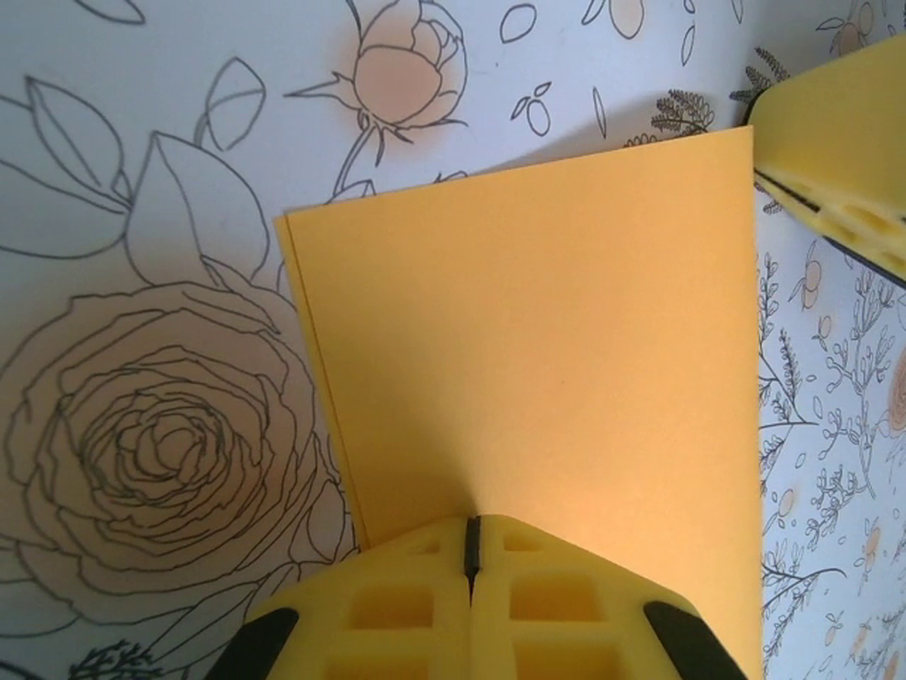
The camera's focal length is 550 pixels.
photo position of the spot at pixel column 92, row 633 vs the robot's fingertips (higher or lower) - Lower
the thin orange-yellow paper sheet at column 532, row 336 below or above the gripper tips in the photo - Above
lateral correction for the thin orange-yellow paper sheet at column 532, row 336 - Right
